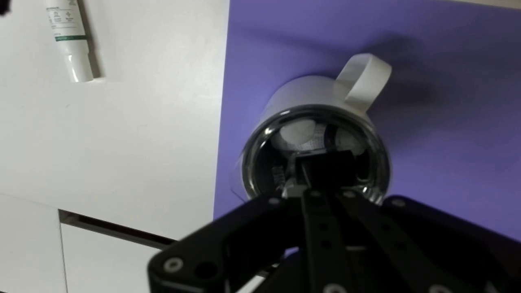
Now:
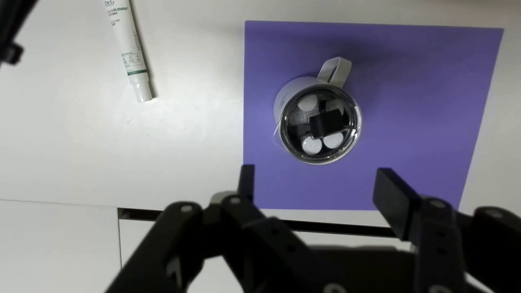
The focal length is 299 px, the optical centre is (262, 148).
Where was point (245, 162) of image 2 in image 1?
[218, 183]
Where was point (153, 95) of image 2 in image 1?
[96, 74]
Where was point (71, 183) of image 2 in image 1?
[2, 170]
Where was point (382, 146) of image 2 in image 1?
[422, 196]
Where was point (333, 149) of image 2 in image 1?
hidden
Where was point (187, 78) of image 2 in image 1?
[144, 55]
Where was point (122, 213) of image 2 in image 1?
[66, 216]
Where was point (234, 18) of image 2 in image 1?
out of view
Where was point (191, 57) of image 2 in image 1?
[150, 25]
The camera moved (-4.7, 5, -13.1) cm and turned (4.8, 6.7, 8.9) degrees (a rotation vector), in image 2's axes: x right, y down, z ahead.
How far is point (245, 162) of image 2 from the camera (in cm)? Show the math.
In image 1: (218, 183)
Lens distortion: small
Without the rotation = (218, 183) rotated by (-4.8, -6.7, -8.9) degrees = (189, 219)
Shift in y = 219 − 162 = 57 px
Pixels from centre = 219 − 148 = 71 px
Depth = (focal length × move down − pixels from centre × move ahead) / shift = (299 × 5 − 71 × (-13.1)) / 57 = (1495 − (-930.1)) / 57 = 2425.1 / 57 = 42.5 cm
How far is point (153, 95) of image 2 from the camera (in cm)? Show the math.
In image 1: (96, 74)
Lens distortion: small
Without the rotation = (96, 74) rotated by (-4.8, -6.7, -8.9) degrees = (41, 126)
Shift in x = 41 − 153 = -112 px
Pixels from centre = 41 − 262 = -221 px
Depth = (focal length × move right − pixels from centre × move ahead) / shift = (299 × (-4.7) − (-221) × (-13.1)) / (-112) = (-1405.3 − 2895.1) / (-112) = -4300.4 / (-112) = 38.4 cm
